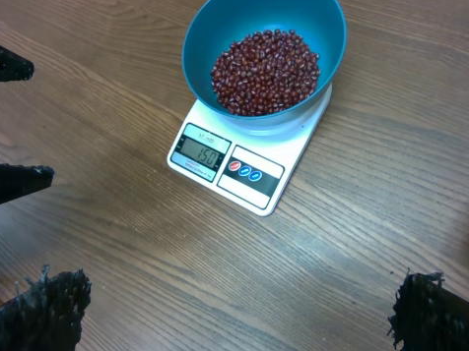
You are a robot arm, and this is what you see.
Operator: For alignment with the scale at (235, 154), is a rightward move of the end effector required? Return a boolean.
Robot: False
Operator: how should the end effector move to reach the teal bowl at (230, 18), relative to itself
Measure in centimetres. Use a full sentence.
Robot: To land the fingertips on the teal bowl at (230, 18), translate the gripper 2.1 centimeters left, 8.2 centimeters up and 34.3 centimeters forward.
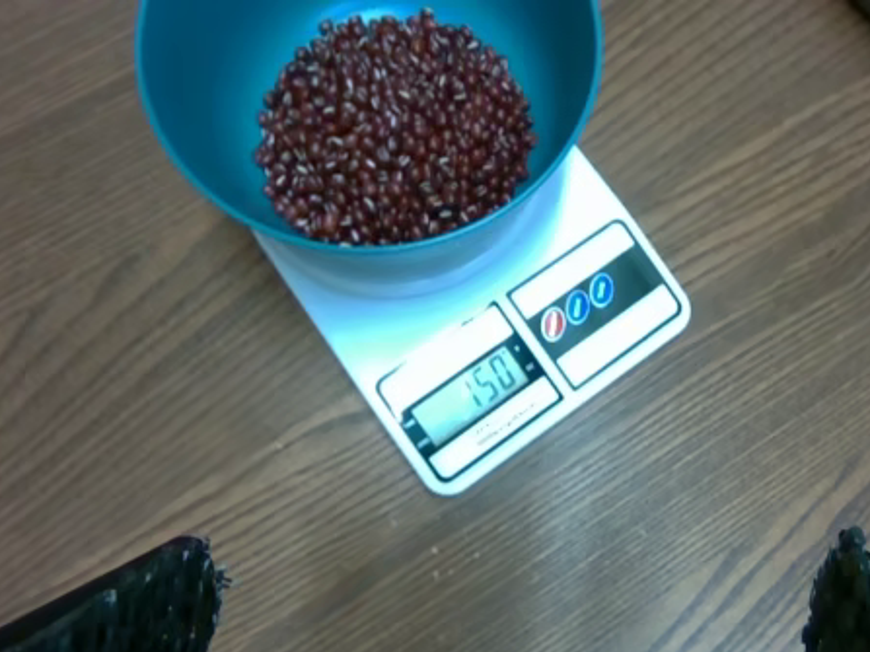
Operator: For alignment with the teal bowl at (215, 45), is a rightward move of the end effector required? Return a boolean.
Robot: False
